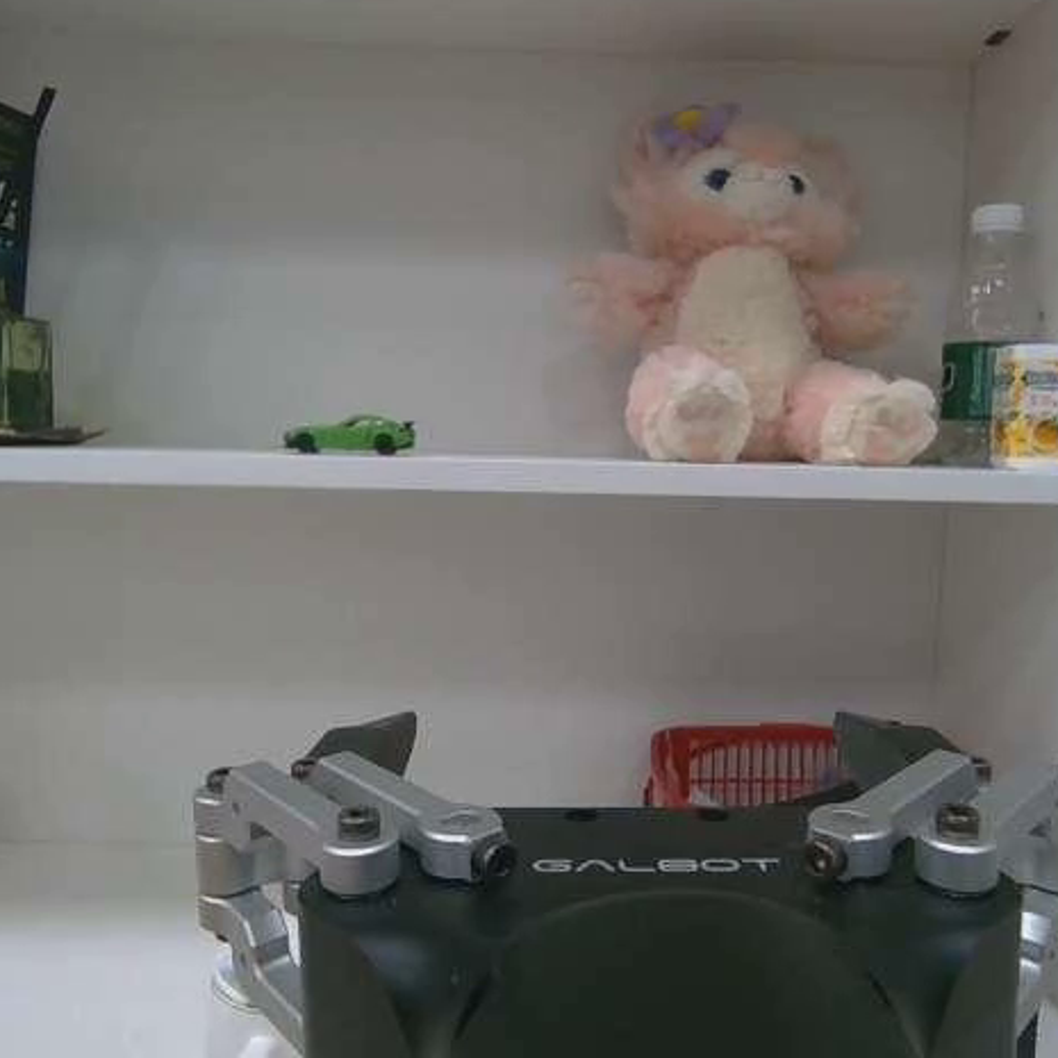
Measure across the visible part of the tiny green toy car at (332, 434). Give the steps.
True size ≈ 8.1 cm
Opposite edges: (285, 434), (415, 434)
Apparent size = 415 - 285 = 130 px
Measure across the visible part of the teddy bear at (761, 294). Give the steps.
True size ≈ 19.4 cm
Opposite edges: (602, 332), (858, 271)
Apparent size = sqrt((858 - 602)^2 + (332 - 271)^2) = 263 px
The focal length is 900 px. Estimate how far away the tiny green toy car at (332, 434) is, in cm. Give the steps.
Depth = focal length * true size / apparent size = 900 * 8.1 / 130 = 56.1 cm
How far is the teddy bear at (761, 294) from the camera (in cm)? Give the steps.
Depth = focal length * true size / apparent size = 900 * 19.4 / 263 = 66.4 cm
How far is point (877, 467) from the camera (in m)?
0.561
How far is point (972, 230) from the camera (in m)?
0.619
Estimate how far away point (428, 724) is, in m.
0.768
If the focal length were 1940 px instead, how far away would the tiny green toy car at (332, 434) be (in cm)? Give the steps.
Depth = focal length * true size / apparent size = 1940 * 8.1 / 130 = 120.9 cm
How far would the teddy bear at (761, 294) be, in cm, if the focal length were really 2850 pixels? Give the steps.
Depth = focal length * true size / apparent size = 2850 * 19.4 / 263 = 210.2 cm
